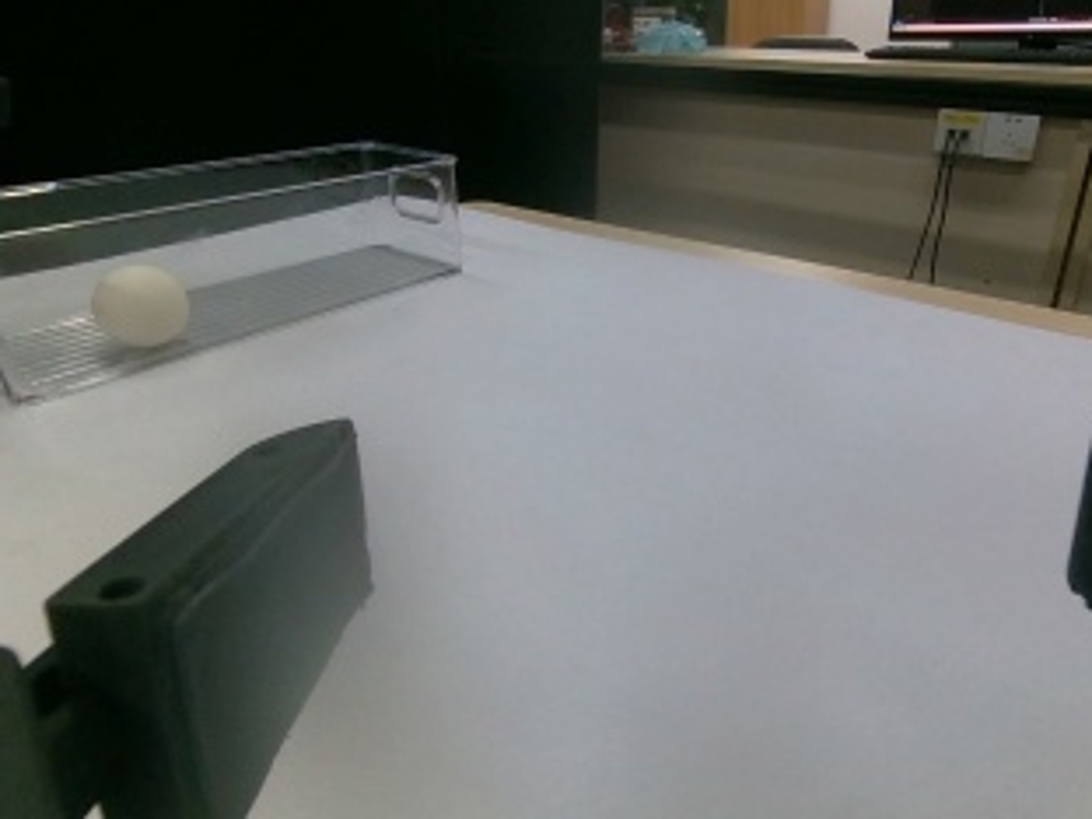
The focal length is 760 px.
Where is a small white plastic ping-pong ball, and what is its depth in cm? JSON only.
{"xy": [138, 302], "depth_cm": 34.9}
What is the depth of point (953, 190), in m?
1.470
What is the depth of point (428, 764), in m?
0.173
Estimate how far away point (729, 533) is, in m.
0.250
